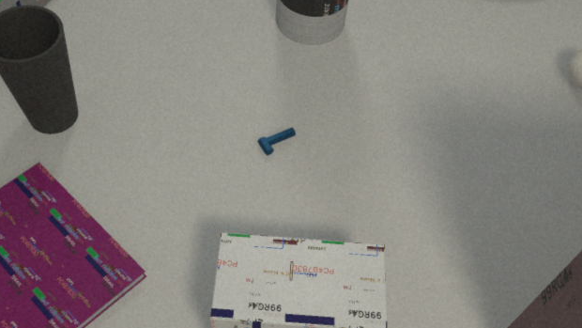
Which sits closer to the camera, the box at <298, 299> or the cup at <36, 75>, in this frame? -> box
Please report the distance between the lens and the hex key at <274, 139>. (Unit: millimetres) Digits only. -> 612
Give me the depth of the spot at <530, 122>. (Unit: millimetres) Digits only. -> 654
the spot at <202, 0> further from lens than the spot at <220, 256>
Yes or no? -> Yes
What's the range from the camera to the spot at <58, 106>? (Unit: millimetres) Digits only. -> 580
